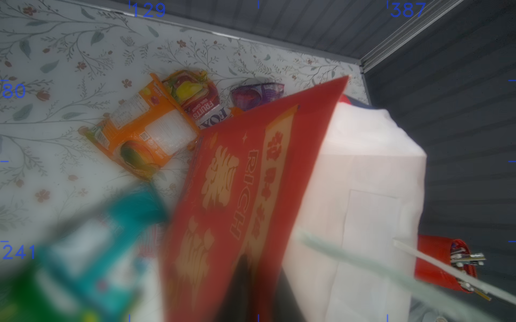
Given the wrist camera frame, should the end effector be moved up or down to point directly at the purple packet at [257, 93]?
Up.
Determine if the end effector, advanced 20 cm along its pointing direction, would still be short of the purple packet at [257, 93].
Yep.
